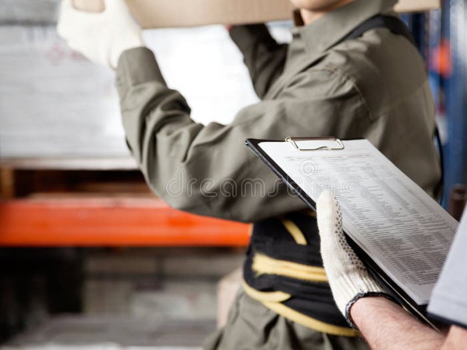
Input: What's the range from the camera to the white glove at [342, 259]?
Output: Roughly 95.5 cm
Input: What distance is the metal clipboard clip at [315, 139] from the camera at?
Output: Roughly 106.7 cm
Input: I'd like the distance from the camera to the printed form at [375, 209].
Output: Roughly 101.3 cm
